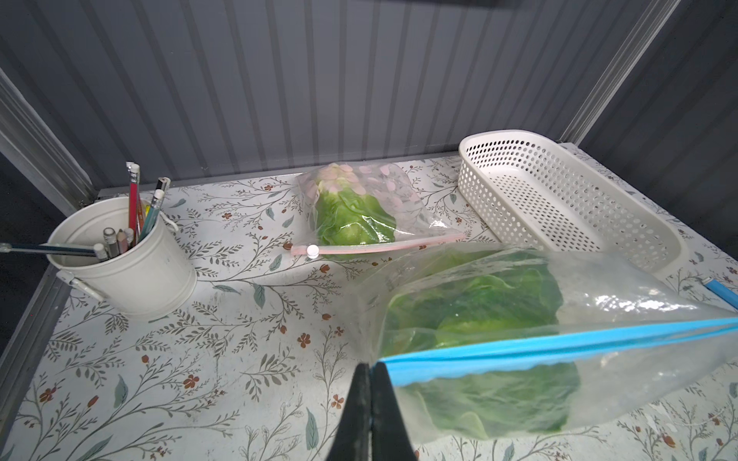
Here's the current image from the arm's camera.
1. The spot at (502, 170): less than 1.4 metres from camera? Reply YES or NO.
YES.
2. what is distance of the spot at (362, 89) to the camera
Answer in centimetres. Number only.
51
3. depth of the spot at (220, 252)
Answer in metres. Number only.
0.40
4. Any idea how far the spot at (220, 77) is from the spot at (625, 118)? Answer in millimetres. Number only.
919
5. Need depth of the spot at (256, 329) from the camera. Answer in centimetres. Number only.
33
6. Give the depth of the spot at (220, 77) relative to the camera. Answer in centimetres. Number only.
43
